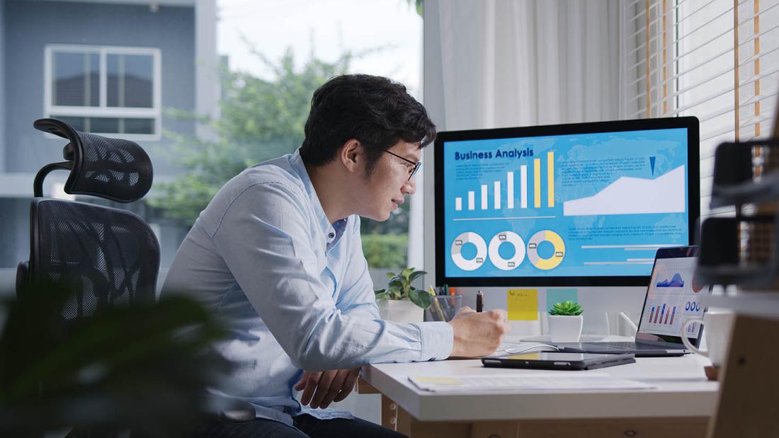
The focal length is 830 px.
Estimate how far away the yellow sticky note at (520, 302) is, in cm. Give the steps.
Edge pixels: (506, 304), (538, 304)
Physical size ≈ 8.2 cm
Apparent size = 538 - 506 = 32 px
Depth = focal length * physical size / apparent size = 830 * 8.2 / 32 = 212.7 cm
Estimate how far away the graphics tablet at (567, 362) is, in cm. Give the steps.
Edge pixels: (480, 361), (635, 361)
Physical size ≈ 24.5 cm
Apparent size = 635 - 480 = 155 px
Depth = focal length * physical size / apparent size = 830 * 24.5 / 155 = 131.2 cm
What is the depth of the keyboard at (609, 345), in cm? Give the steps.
Edge pixels: (583, 346), (635, 346)
Physical size ≈ 10.8 cm
Apparent size = 635 - 583 = 52 px
Depth = focal length * physical size / apparent size = 830 * 10.8 / 52 = 172.4 cm
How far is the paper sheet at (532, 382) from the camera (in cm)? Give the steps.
Edge pixels: (413, 385), (645, 382)
Physical size ≈ 30.1 cm
Apparent size = sqrt((645 - 413)^2 + (385 - 382)^2) = 232 px
Depth = focal length * physical size / apparent size = 830 * 30.1 / 232 = 107.7 cm
